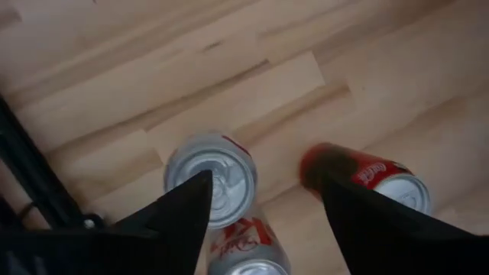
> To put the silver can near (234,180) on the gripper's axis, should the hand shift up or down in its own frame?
down
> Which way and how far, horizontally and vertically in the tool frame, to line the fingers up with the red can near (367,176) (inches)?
right by 3.2 in; down by 1.4 in
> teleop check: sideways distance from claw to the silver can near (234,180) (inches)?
left by 0.7 in
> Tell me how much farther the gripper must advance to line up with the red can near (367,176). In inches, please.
2.8 in
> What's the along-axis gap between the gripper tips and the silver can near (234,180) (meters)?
0.044 m
